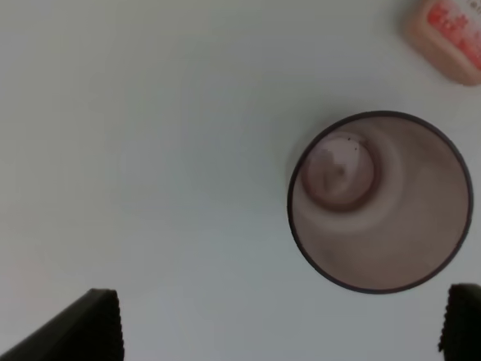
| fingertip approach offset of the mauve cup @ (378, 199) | 14.9 centimetres |
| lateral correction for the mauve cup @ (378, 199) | Right: 6.0 centimetres |
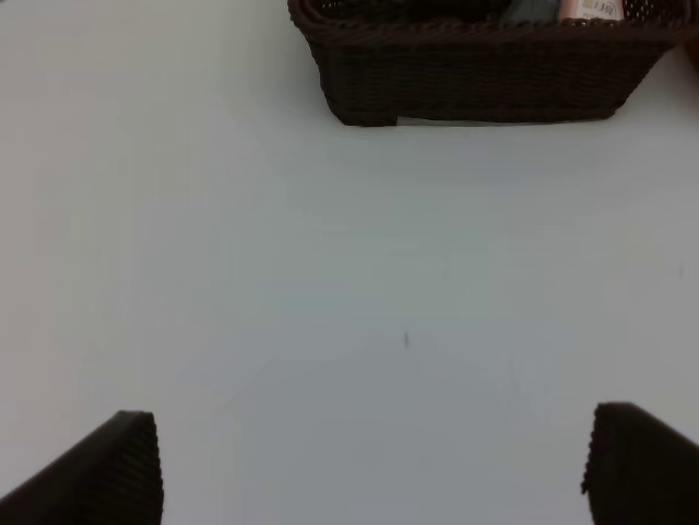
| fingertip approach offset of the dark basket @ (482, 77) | 39.8 centimetres |
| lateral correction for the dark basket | Right: 9.1 centimetres |
